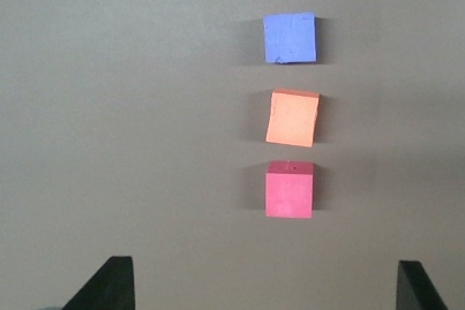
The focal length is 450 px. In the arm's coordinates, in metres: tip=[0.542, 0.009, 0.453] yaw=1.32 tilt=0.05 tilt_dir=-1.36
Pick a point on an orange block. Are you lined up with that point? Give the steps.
Orange block: pixel (294, 119)
Where the gripper would land: (301, 130)
Gap right in the image ~ -0.009 m
Gap up in the image ~ 0.014 m
Image right, in the arm's axes = (cos(yaw), sin(yaw)) = (cos(1.32), sin(1.32)) = (0.248, 0.969)
Image up, in the arm's axes = (-sin(yaw), cos(yaw)) = (-0.969, 0.248)
Move = gap right * image right + gap up * image up = -0.009 * (0.248, 0.969) + 0.014 * (-0.969, 0.248) = (-0.016, -0.005) m
New position = tip + move = (0.542, 0.009) + (-0.016, -0.005) = (0.526, 0.004) m
Length of the move = sqrt((-0.016)**2 + (-0.005)**2) = 0.017 m
Lined up (within 0.02 m)? 0.017 < 0.02, so yes
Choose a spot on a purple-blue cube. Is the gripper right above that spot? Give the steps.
Purple-blue cube: pixel (291, 39)
Where the gripper would land: (301, 130)
Gap right in the image ~ -0.011 m
Gap up in the image ~ 0.113 m
Image right, in the arm's axes = (cos(yaw), sin(yaw)) = (cos(1.32), sin(1.32)) = (0.248, 0.969)
Image up, in the arm's axes = (-sin(yaw), cos(yaw)) = (-0.969, 0.248)
Move = gap right * image right + gap up * image up = -0.011 * (0.248, 0.969) + 0.113 * (-0.969, 0.248) = (-0.112, 0.017) m
New position = tip + move = (0.542, 0.009) + (-0.112, 0.017) = (0.430, 0.026) m
Length of the move = sqrt((-0.112)**2 + 0.017**2) = 0.113 m
Lined up (within 0.02 m)? 0.113 >= 0.02, so no
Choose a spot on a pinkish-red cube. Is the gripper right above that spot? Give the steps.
Pinkish-red cube: pixel (291, 189)
Where the gripper would land: (301, 130)
Gap right in the image ~ -0.014 m
Gap up in the image ~ -0.077 m
Image right, in the arm's axes = (cos(yaw), sin(yaw)) = (cos(1.32), sin(1.32)) = (0.248, 0.969)
Image up, in the arm's axes = (-sin(yaw), cos(yaw)) = (-0.969, 0.248)
Move = gap right * image right + gap up * image up = -0.014 * (0.248, 0.969) + (-0.077) * (-0.969, 0.248) = (0.071, -0.033) m
New position = tip + move = (0.542, 0.009) + (0.071, -0.033) = (0.613, -0.024) m
Length of the move = sqrt(0.071**2 + (-0.033)**2) = 0.078 m
Lined up (within 0.02 m)? 0.078 >= 0.02, so no
